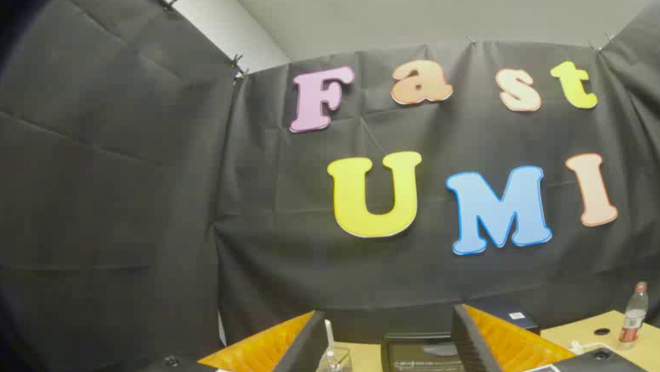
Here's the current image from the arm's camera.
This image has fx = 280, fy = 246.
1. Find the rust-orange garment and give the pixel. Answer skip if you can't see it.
skip
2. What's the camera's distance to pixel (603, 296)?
The camera is 52.2 centimetres from pixel (603, 296).
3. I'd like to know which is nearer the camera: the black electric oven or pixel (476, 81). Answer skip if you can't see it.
The black electric oven is closer.
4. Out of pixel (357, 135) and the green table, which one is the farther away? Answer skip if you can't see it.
skip
